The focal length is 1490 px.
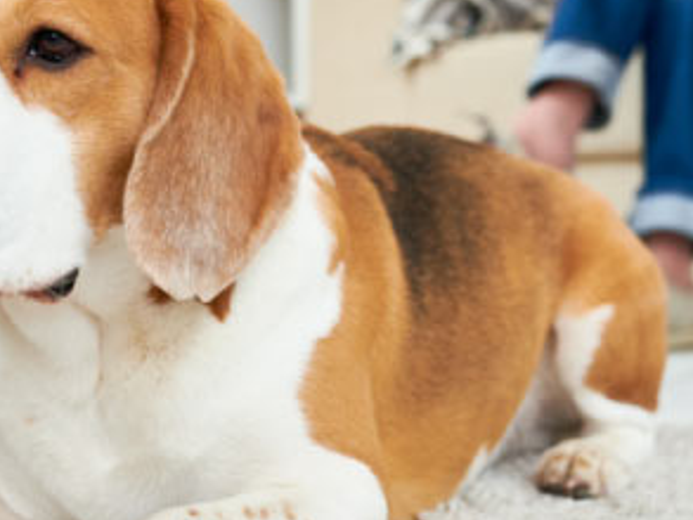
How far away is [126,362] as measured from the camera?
112 centimetres

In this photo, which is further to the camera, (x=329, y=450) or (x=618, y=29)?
(x=618, y=29)

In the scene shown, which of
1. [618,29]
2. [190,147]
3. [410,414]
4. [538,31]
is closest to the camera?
[190,147]

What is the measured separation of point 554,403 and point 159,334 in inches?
26.8

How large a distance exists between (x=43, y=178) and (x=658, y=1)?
2122mm

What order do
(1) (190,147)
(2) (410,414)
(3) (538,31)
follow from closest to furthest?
(1) (190,147)
(2) (410,414)
(3) (538,31)

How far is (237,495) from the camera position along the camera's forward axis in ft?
3.62

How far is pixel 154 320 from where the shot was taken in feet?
3.68

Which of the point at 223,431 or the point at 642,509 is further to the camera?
the point at 642,509

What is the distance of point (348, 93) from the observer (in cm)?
360

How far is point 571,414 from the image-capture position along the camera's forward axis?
169cm

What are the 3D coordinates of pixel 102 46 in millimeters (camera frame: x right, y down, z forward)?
(-170, -150, 1053)

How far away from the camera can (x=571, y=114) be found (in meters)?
2.81

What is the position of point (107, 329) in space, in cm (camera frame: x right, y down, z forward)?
(-18, 5, 113)

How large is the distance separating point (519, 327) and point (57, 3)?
0.66 meters

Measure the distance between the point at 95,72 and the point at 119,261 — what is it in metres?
0.14

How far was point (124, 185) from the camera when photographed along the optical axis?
3.55 feet

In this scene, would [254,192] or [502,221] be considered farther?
[502,221]

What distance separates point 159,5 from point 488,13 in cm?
234

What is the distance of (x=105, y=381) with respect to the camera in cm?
113

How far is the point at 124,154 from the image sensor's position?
3.53 ft

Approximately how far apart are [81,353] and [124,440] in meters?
0.07

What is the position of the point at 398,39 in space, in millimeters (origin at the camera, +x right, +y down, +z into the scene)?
(121, -511, 3456)
